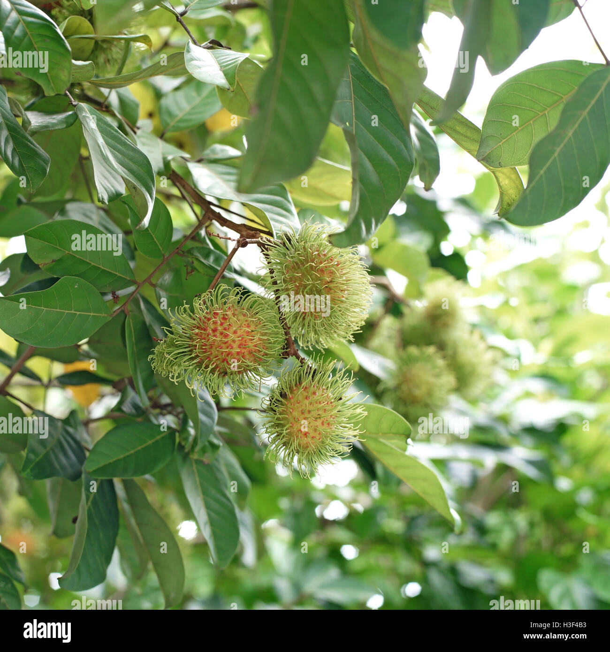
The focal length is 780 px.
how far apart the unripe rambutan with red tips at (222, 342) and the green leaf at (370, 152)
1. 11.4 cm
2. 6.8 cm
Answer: 1.
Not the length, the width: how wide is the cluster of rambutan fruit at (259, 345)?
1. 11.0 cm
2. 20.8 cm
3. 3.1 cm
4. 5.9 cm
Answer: 1.
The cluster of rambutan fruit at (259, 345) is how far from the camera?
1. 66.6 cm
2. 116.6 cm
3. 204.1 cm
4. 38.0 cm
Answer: 4.
